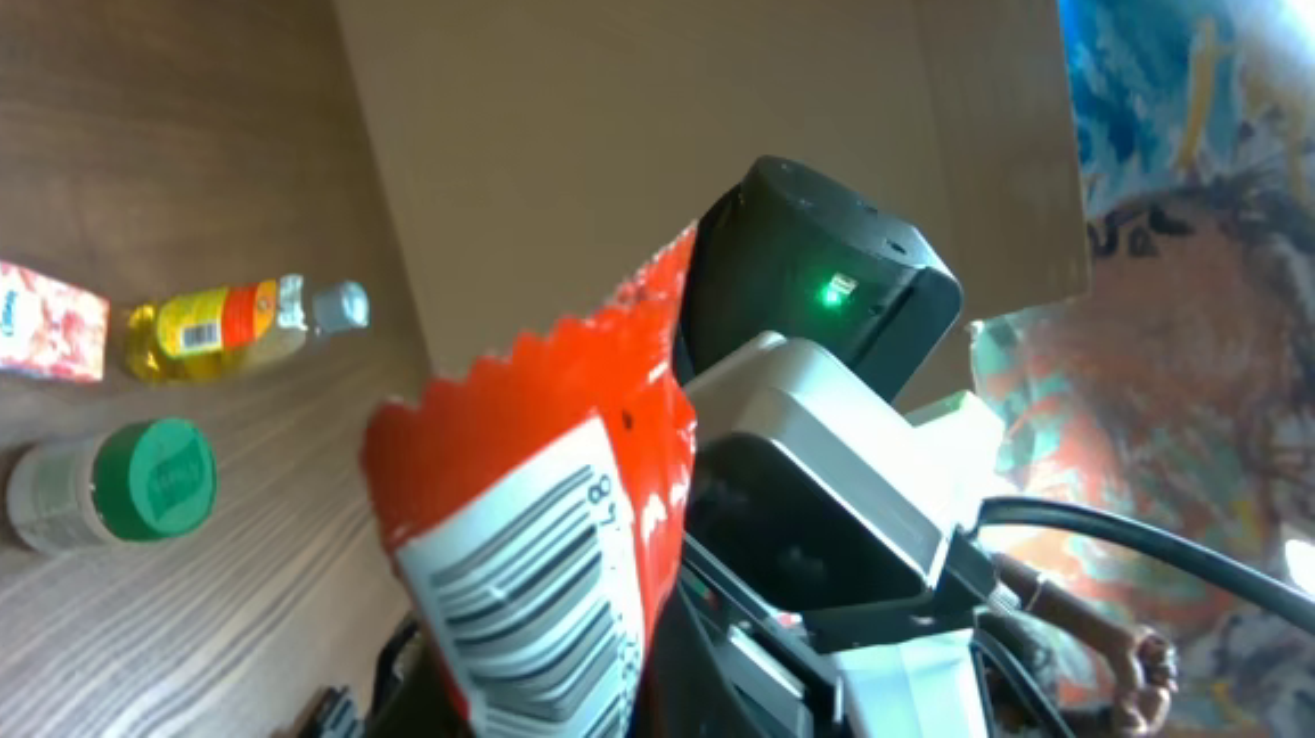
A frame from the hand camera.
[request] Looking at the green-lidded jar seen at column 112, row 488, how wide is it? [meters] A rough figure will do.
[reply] 0.06 meters.
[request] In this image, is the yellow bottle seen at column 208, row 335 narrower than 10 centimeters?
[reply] Yes.
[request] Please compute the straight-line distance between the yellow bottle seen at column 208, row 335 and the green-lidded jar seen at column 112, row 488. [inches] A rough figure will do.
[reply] 5 inches.
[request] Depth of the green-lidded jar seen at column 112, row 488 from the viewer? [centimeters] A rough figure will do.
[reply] 38 centimeters.
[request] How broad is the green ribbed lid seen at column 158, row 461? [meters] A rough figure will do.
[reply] 0.06 meters.
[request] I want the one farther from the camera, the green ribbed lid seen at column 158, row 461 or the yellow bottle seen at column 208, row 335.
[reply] The yellow bottle.
